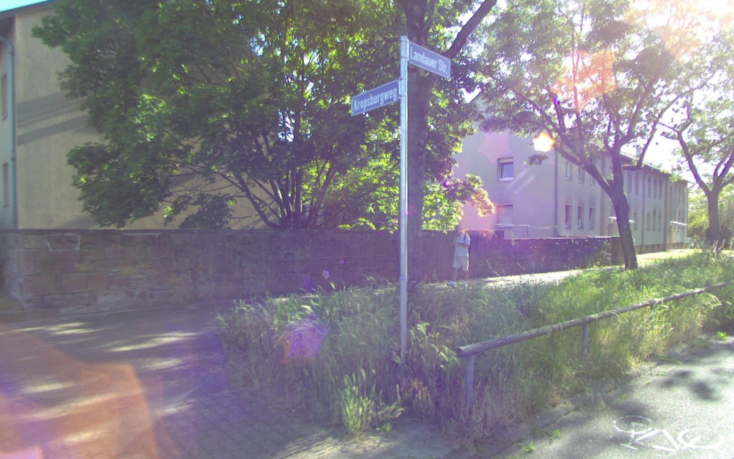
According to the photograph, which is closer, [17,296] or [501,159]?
[17,296]

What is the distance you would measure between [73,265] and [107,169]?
3312mm

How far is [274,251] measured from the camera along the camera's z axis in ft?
33.5

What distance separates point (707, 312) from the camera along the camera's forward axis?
8361 millimetres

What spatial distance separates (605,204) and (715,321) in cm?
2545

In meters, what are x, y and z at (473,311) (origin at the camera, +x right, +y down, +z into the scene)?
(1.47, 1.08, 6.42)

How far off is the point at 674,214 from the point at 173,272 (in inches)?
1962

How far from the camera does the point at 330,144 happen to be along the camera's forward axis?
30.6ft

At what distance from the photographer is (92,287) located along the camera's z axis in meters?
7.84

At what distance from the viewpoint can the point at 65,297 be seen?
297 inches

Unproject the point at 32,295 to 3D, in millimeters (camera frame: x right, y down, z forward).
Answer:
(-5315, 1011, 7281)

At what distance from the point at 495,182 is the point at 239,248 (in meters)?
21.8

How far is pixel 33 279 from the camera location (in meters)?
7.29

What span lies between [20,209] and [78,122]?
3098mm

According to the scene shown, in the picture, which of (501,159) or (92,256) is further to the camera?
(501,159)

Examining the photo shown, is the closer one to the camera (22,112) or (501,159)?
(22,112)

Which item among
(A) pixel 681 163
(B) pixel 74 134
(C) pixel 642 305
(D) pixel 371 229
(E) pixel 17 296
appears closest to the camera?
(C) pixel 642 305

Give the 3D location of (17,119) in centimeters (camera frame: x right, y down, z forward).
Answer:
(-1021, -310, 1350)

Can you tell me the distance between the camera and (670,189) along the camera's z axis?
145ft

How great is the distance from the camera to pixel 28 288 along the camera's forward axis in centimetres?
725

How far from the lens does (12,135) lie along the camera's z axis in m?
13.5

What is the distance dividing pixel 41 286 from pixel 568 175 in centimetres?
2622

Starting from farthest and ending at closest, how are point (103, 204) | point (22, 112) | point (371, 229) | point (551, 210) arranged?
point (551, 210) > point (22, 112) > point (371, 229) > point (103, 204)
